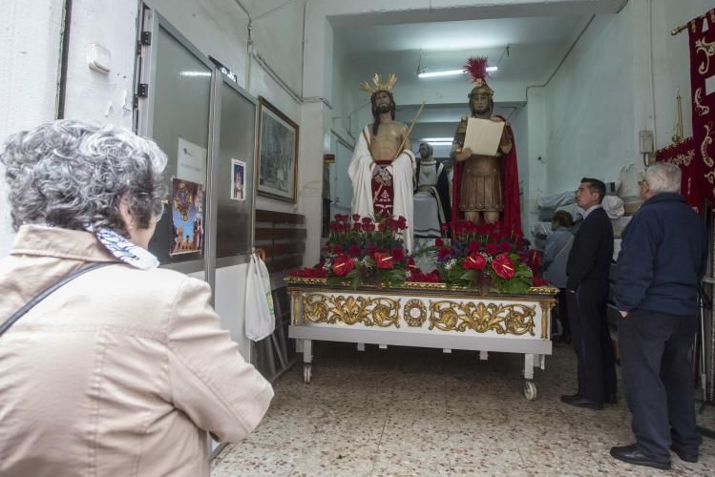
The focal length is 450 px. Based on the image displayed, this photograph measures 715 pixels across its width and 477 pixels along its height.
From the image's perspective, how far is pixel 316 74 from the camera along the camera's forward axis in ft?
15.8

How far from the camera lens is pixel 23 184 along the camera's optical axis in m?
0.71

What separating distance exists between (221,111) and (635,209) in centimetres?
385

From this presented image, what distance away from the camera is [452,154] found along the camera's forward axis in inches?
173

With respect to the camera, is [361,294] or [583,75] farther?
[583,75]

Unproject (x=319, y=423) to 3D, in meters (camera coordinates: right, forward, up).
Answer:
(-0.22, 2.71, -1.07)

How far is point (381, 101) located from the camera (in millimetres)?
4437

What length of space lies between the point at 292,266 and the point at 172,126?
8.60 ft

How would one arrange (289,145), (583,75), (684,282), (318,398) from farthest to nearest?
(583,75)
(289,145)
(318,398)
(684,282)

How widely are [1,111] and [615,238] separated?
5.04 meters

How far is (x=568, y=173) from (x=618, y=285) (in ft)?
16.0

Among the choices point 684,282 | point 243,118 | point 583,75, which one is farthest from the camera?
point 583,75

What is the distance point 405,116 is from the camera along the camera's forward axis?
9.63m

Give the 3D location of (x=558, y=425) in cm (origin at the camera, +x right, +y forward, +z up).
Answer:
(119, 274, -110)

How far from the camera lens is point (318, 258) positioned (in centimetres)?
487

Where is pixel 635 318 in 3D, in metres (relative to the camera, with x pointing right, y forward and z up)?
(1.38, 2.26, -0.39)

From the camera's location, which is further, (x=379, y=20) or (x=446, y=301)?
(x=379, y=20)

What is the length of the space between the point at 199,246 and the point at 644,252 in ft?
6.98

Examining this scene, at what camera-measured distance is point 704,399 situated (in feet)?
10.3

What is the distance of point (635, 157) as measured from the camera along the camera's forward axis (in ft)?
13.6

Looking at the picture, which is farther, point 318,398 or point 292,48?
point 292,48

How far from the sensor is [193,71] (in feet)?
6.75

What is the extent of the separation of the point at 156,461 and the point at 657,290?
7.53 feet
